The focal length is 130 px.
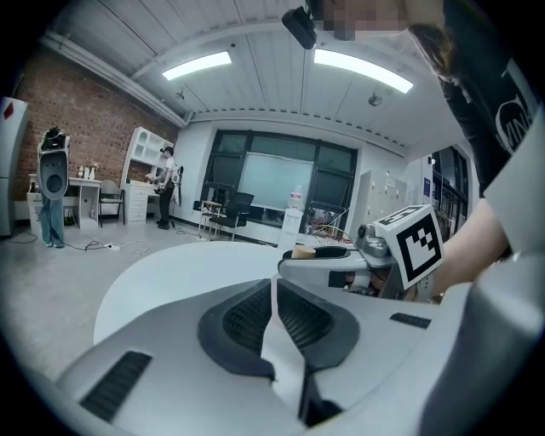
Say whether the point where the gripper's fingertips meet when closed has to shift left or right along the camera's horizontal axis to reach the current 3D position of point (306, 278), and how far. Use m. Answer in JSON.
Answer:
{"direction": "right", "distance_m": 0.030}

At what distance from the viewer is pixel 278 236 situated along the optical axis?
2591 mm

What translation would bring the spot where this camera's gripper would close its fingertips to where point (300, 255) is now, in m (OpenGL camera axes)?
(0.027, 0.003, -0.050)

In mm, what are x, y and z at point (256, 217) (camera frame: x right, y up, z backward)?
(-370, -13, -2943)

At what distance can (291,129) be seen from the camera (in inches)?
99.95

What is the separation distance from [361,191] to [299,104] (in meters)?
2.05

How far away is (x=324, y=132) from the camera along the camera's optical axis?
7.656 ft

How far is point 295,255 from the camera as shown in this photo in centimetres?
16.5

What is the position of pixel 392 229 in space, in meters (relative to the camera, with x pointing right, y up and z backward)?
(0.129, -0.013, -0.109)

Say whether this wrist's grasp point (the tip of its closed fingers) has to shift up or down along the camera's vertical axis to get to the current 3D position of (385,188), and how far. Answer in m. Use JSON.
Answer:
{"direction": "up", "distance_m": 0.562}

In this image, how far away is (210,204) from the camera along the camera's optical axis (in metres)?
2.28

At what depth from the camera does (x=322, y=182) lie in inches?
107.95

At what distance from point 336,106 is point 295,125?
0.91m

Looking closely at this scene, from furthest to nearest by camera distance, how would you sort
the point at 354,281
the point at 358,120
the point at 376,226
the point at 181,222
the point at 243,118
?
the point at 181,222 > the point at 243,118 > the point at 358,120 > the point at 376,226 > the point at 354,281

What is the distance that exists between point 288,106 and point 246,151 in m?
1.37

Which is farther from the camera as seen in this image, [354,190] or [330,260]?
[354,190]

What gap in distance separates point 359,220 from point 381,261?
2417 mm

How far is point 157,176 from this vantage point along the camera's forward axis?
2378 mm

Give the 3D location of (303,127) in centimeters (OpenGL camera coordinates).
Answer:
(64.3, 188.2, -234.8)

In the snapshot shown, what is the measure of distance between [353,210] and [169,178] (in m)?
3.70

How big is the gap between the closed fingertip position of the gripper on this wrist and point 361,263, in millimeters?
85

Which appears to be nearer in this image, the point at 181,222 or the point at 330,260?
the point at 330,260

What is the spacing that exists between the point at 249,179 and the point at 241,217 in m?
1.18

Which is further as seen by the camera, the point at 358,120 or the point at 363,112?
the point at 358,120

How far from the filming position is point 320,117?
2.23 meters

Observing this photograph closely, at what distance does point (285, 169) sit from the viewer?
9.229 feet

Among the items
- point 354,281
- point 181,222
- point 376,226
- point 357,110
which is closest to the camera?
point 354,281
